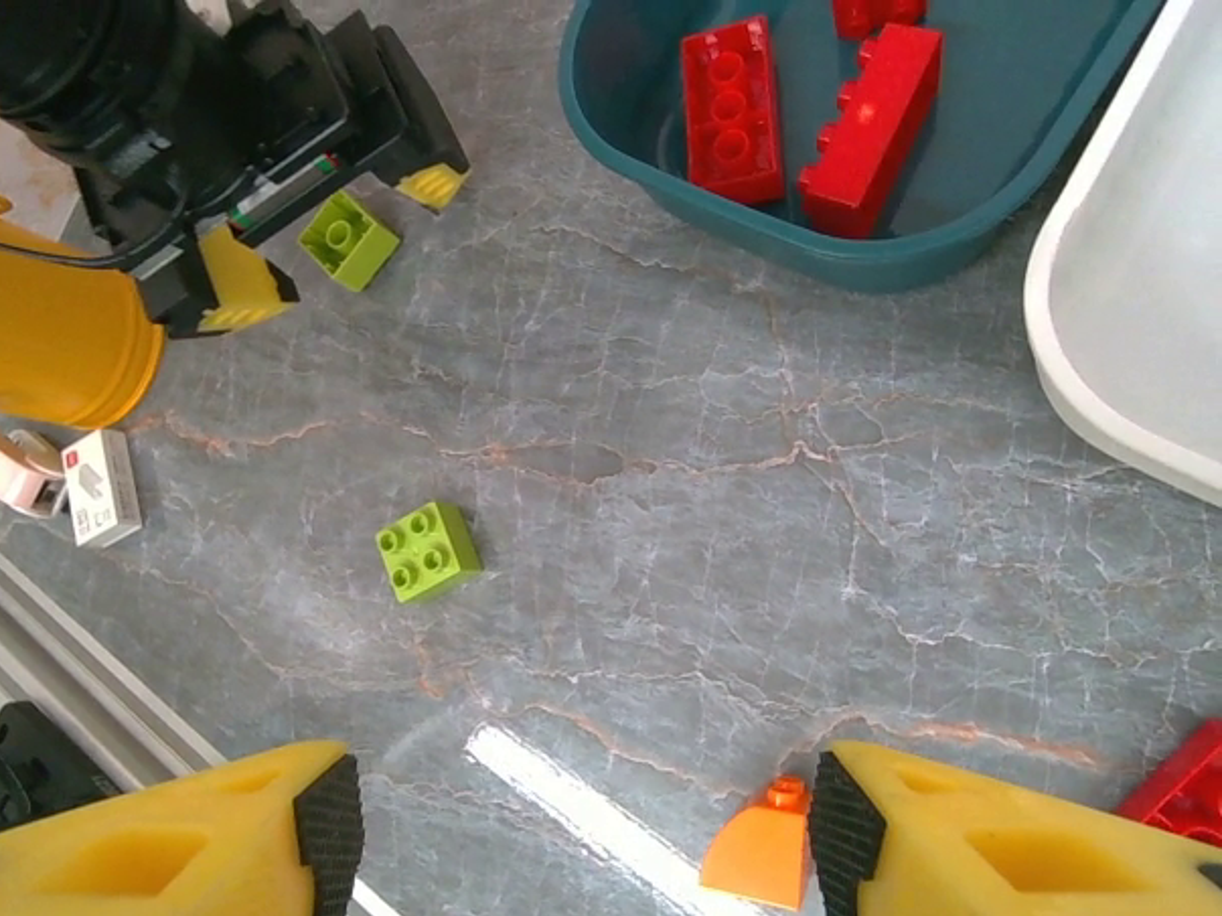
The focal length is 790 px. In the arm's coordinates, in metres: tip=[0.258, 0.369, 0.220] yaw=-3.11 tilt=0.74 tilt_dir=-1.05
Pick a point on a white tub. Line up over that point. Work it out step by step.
White tub: pixel (1141, 304)
Where the gripper would land: (812, 675)
Offset right in the image ≈ 0.110 m
Offset up in the image ≈ 0.118 m
Image right, in the arm's axes = (cos(yaw), sin(yaw)) = (cos(-3.11), sin(-3.11)) = (-1.000, -0.032)
Image up, in the arm's axes = (-sin(yaw), cos(yaw)) = (0.032, -1.000)
Move = offset right × image right + offset up × image up = 0.110 × (-1.000, -0.032) + 0.118 × (0.032, -1.000) = (-0.106, -0.122) m
New position = tip + move = (0.258, 0.369) + (-0.106, -0.122) = (0.152, 0.247) m
Distance to move = √((-0.106)² + (-0.122)²) = 0.162 m
Lined up already (within 0.02 m)? 0.162 ≥ 0.02, so no
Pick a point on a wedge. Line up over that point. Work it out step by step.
Wedge: pixel (760, 862)
Where the gripper would land: (812, 675)
Offset right in the image ≈ -0.014 m
Offset up in the image ≈ -0.055 m
Image right, in the arm's axes = (cos(yaw), sin(yaw)) = (cos(-3.11), sin(-3.11)) = (-1.000, -0.032)
Image up, in the arm's axes = (-sin(yaw), cos(yaw)) = (0.032, -1.000)
Move = offset right × image right + offset up × image up = -0.014 × (-1.000, -0.032) + (-0.055) × (0.032, -1.000) = (0.012, 0.055) m
New position = tip + move = (0.258, 0.369) + (0.012, 0.055) = (0.270, 0.424) m
Distance to move = √(0.012² + 0.055²) = 0.056 m
Lined up already (within 0.02 m)? 0.056 ≥ 0.02, so no
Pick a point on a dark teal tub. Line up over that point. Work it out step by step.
Dark teal tub: pixel (625, 82)
Where the gripper would land: (812, 675)
Offset right in the image ≈ -0.052 m
Offset up in the image ≈ 0.223 m
Image right, in the arm's axes = (cos(yaw), sin(yaw)) = (cos(-3.11), sin(-3.11)) = (-1.000, -0.032)
Image up, in the arm's axes = (-sin(yaw), cos(yaw)) = (0.032, -1.000)
Move = offset right × image right + offset up × image up = -0.052 × (-1.000, -0.032) + 0.223 × (0.032, -1.000) = (0.059, -0.221) m
New position = tip + move = (0.258, 0.369) + (0.059, -0.221) = (0.317, 0.148) m
Distance to move = √(0.059² + (-0.221)²) = 0.229 m
Lined up already (within 0.02 m)? 0.229 ≥ 0.02, so no
